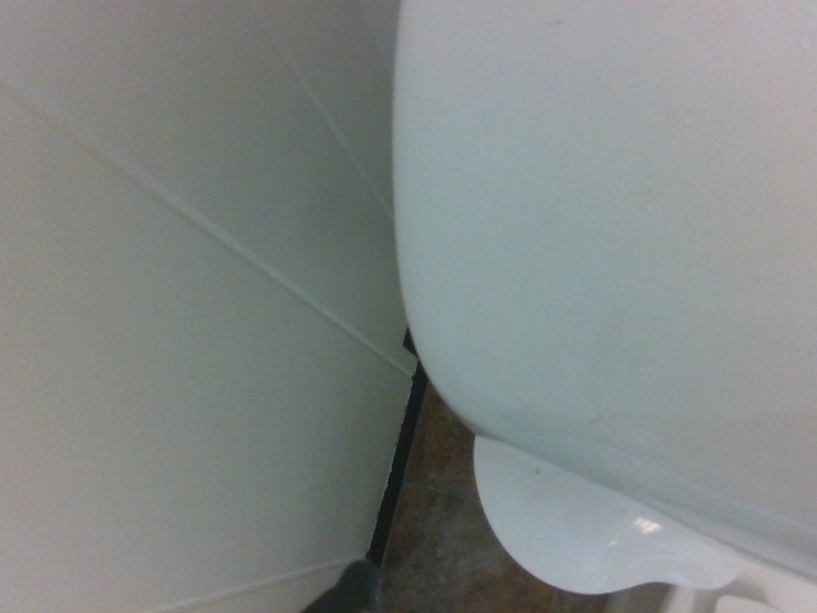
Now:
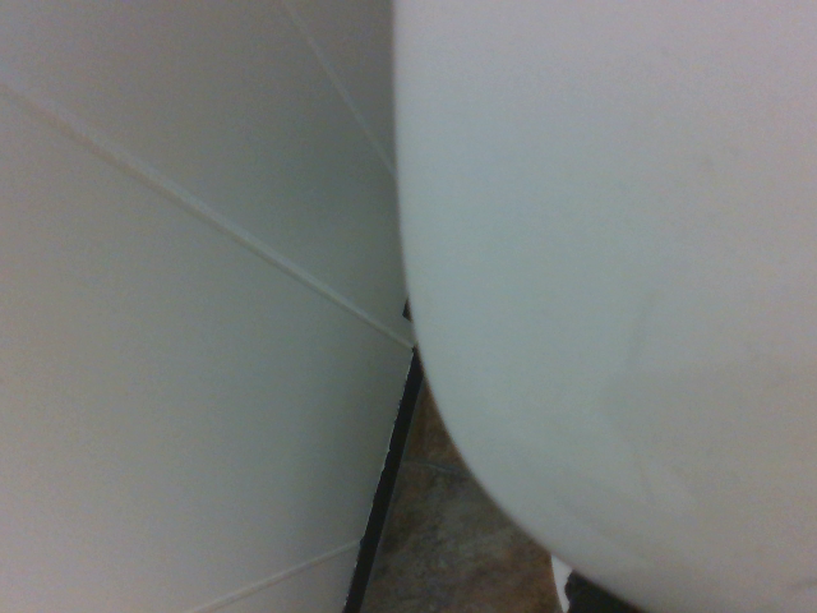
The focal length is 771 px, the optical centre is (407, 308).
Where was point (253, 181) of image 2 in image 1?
[274, 228]
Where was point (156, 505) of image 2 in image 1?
[193, 500]
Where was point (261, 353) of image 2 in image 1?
[279, 373]
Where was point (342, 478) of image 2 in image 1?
[349, 492]
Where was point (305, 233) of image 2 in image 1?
[317, 270]
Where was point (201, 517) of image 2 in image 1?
[228, 515]
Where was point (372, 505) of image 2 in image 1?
[375, 521]
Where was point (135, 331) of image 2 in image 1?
[181, 350]
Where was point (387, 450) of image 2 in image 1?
[389, 470]
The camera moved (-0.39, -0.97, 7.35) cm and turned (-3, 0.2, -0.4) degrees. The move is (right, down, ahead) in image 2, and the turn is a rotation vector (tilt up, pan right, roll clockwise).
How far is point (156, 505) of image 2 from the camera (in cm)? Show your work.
Same point in image 1: (193, 500)
Lens distortion: small
With the camera's turn undone = (193, 500) rotated by (3, -0.2, 0.4) degrees = (191, 456)
Shift in y = 456 - 505 = -49 px
Pixels from centre = 456 - 308 = 148 px
Depth = (focal length * move down - pixels from centre * move ahead) / shift = (771 * (-0.97) - 148 * 7.35) / (-49) = (-747.87 - 1087.8) / (-49) = -1835.67 / (-49) = 37.5 cm
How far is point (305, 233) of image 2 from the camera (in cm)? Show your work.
Same point in image 1: (317, 270)
Lens distortion: small
With the camera's turn undone = (317, 270) rotated by (3, -0.2, 0.4) degrees = (314, 229)
Shift in x = 314 - 305 = 9 px, too small to triangulate
Estimated depth: about 47.1 cm
